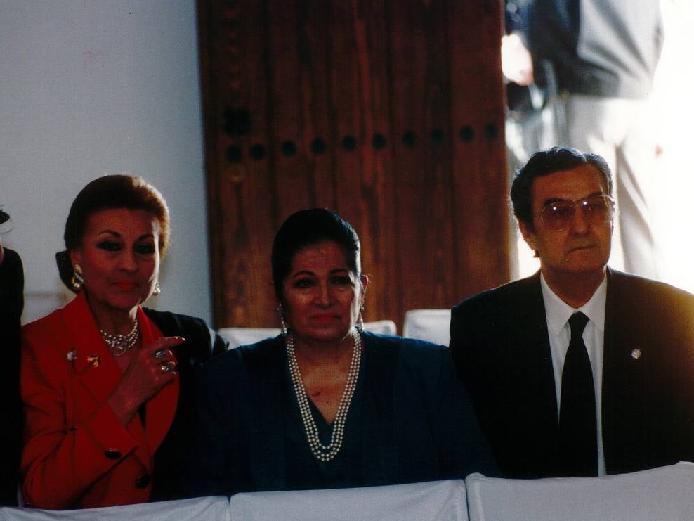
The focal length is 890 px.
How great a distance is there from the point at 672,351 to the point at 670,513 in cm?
68

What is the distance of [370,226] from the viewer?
3.61m

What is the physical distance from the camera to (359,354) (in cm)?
202

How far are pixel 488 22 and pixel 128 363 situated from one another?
222 cm

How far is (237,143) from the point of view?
3618 mm

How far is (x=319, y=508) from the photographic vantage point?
1530 millimetres

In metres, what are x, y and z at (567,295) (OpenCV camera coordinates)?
(0.54, 0.09, 2.21)

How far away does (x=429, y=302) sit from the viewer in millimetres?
3598

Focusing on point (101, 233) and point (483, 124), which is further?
point (483, 124)

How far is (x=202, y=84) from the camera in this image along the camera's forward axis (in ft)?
11.8

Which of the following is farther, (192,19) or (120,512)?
(192,19)

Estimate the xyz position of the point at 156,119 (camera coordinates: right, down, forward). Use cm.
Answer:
(-78, -57, 364)

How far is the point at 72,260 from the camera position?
2086 mm

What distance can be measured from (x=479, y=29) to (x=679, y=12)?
0.89m

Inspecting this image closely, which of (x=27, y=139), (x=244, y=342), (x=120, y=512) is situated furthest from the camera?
(x=27, y=139)

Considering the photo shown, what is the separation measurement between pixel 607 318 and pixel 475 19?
1.77 meters

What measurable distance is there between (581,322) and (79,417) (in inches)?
47.0

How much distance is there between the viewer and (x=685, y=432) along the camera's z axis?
2122mm

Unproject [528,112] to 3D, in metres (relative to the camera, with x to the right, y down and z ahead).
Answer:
(0.76, -0.62, 3.76)

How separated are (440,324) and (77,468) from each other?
1.19m

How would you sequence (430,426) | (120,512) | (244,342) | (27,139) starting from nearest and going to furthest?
(120,512) < (430,426) < (244,342) < (27,139)

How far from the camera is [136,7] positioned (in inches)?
142
